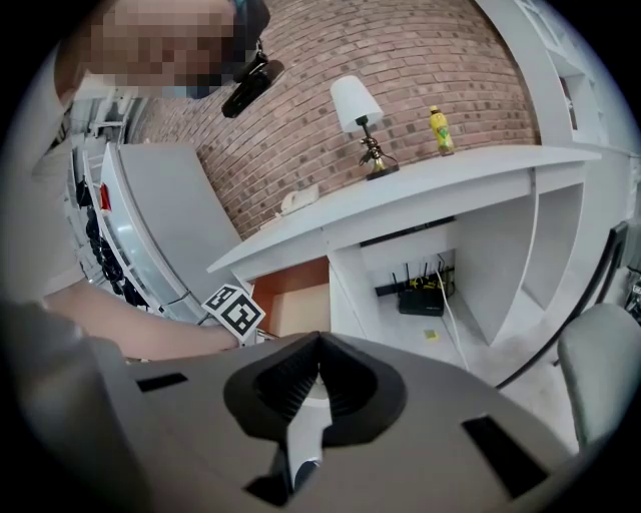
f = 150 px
From the viewpoint of this photo, the surface at (x=388, y=176) is 41.6 cm away.
From the lens, the surface at (x=326, y=219) is about 23.0 cm away.
The distance of the surface at (x=326, y=219) from the surface at (x=376, y=132) is about 69.5 cm.
Along the camera's viewing axis, the surface at (x=376, y=132) is 58.4 cm out.
